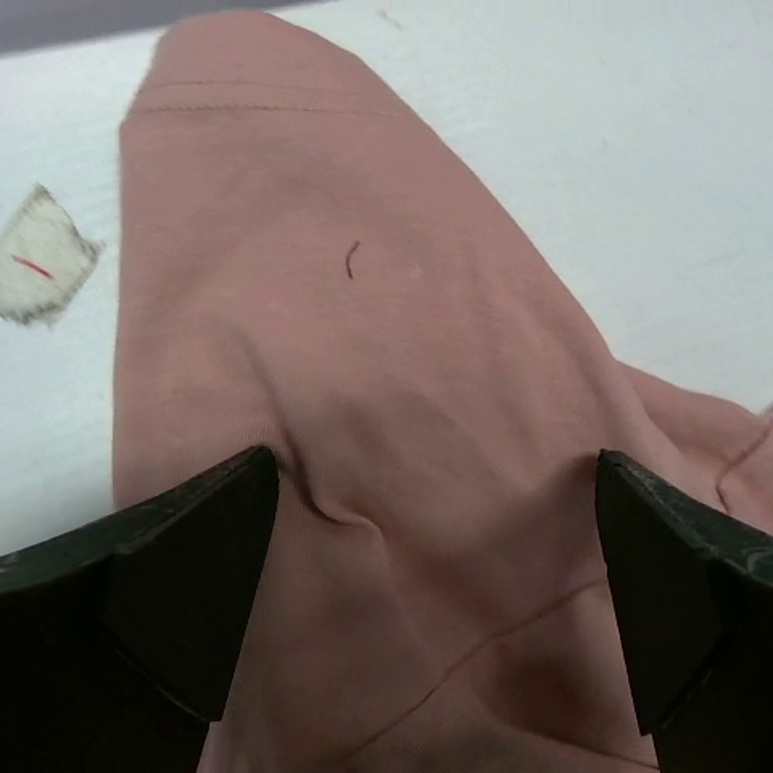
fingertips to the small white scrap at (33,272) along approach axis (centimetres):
3.1
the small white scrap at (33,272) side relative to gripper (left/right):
left
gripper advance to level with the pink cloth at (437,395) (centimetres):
1.7
